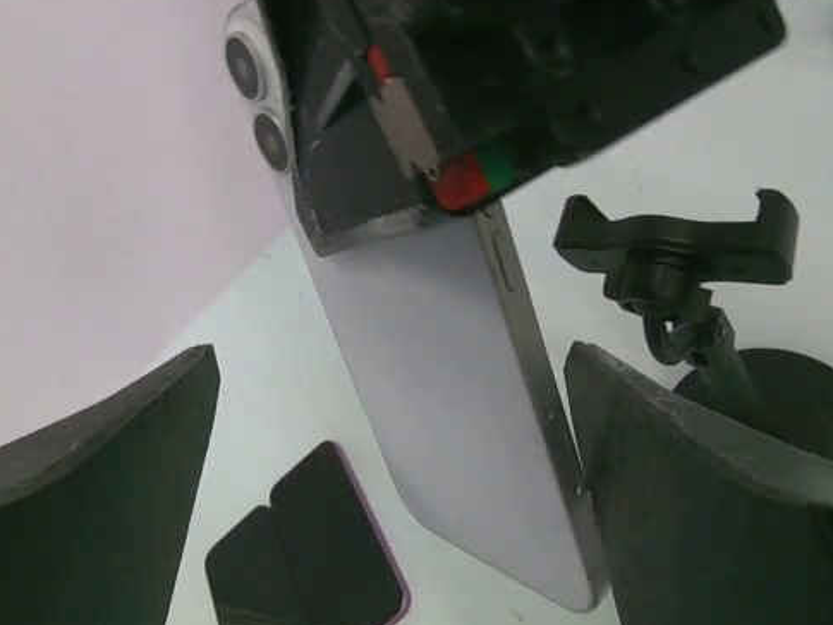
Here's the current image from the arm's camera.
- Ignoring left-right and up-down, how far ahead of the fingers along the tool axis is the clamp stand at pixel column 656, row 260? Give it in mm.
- 62 millimetres.
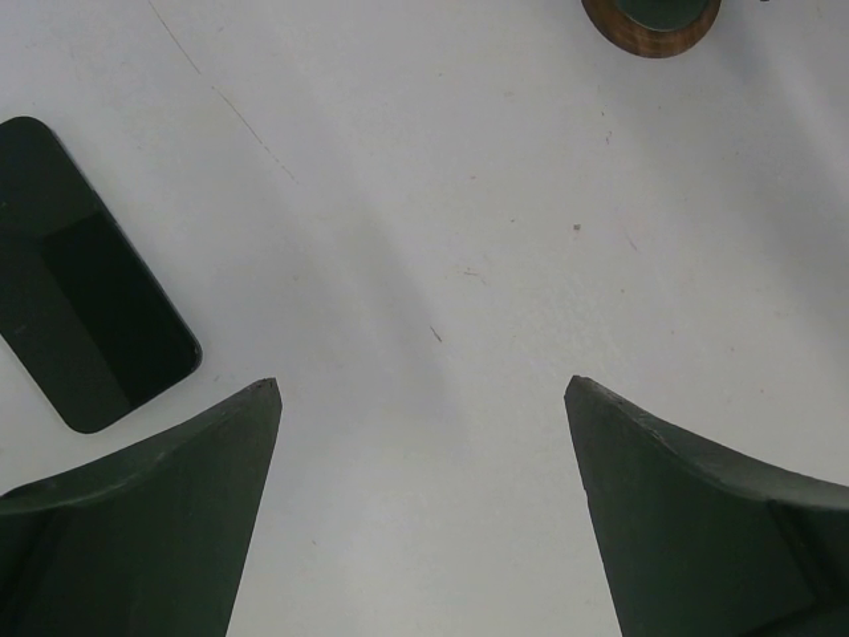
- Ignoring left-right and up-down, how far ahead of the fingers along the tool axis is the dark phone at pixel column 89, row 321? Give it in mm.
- 79 millimetres.
